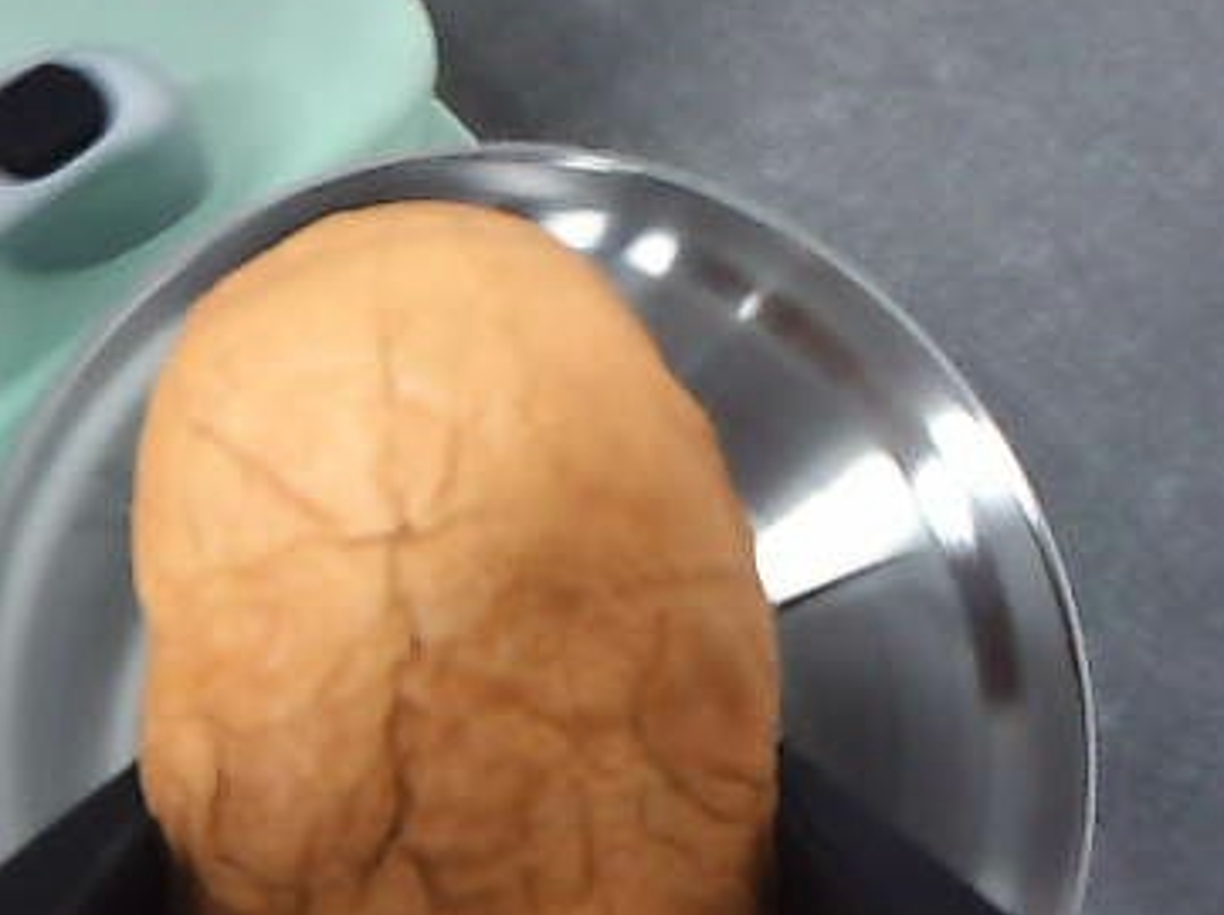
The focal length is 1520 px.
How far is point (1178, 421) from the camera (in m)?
0.40
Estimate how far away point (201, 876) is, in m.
0.10
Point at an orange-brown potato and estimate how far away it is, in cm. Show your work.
Position in the image: (466, 679)
Edges: (142, 746), (776, 723)
Size in pixels = sqrt((776 - 142)^2 + (746 - 723)^2) = 634 px
Physical size: about 4.5 cm
Distance from the camera = focal length * physical size / size in pixels = 1520 * 4.5 / 634 = 10.8 cm
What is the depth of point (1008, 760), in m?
0.21
